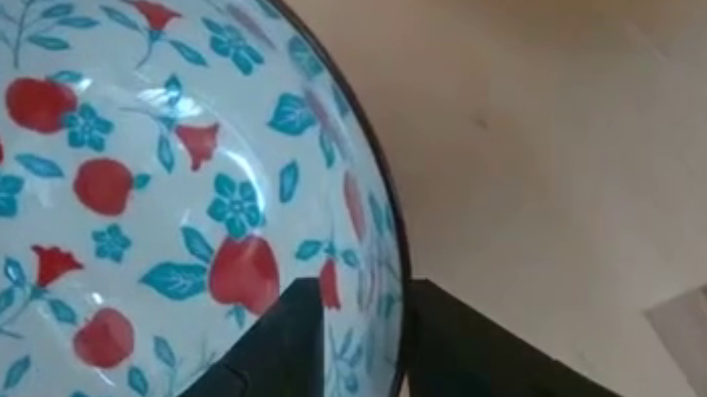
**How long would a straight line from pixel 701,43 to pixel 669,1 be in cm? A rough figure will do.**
1

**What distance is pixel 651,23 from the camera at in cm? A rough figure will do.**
13

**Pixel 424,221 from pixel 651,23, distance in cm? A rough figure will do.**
6

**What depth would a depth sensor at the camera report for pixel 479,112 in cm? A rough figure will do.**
14

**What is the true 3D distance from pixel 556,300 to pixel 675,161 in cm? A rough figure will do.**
4

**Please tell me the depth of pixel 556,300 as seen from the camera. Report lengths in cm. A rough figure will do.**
15

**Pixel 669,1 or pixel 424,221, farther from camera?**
pixel 424,221

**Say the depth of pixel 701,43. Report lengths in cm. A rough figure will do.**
13

